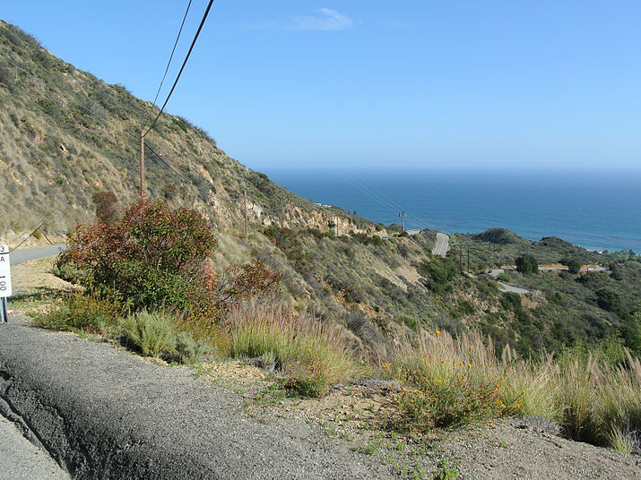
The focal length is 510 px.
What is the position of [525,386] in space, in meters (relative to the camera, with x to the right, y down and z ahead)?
(2.29, 1.63, 5.61)

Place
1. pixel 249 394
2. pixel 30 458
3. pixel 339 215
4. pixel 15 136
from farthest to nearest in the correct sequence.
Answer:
pixel 339 215 → pixel 15 136 → pixel 249 394 → pixel 30 458

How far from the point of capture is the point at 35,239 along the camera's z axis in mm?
22400

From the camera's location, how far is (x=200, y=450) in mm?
3967

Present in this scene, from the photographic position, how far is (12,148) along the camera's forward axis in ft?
92.7

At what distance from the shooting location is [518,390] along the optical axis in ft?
18.1

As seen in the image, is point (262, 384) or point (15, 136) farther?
point (15, 136)

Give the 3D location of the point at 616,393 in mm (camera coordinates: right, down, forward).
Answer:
(3155, 1640, 5350)

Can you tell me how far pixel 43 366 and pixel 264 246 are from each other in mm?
23362

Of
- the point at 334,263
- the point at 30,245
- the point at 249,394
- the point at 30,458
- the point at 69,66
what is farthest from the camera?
the point at 69,66

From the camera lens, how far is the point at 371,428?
465 cm

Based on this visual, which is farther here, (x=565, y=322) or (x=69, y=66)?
(x=69, y=66)

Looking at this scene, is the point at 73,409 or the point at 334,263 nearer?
the point at 73,409

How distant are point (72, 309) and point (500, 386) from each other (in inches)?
252

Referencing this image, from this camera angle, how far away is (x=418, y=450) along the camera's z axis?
413 cm

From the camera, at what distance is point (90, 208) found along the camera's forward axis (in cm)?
3019

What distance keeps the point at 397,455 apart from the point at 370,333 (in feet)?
51.9

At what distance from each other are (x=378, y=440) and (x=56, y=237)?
2329cm

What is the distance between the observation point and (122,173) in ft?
121

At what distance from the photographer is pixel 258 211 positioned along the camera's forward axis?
47691 mm

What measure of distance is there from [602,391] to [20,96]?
39.7 metres

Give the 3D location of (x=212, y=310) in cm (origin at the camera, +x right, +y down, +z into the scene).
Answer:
(-194, 126, 913)

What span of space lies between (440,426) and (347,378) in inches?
73.8
